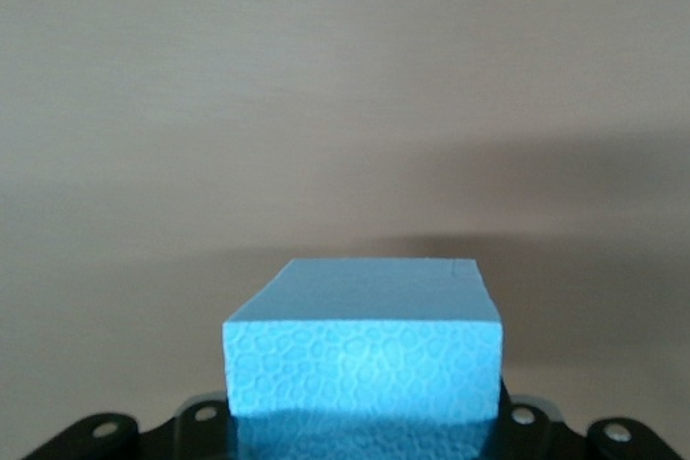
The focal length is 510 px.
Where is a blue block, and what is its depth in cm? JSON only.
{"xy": [364, 362], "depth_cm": 11.2}
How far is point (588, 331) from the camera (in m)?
0.24
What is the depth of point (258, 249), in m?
0.25
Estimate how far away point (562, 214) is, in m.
0.23
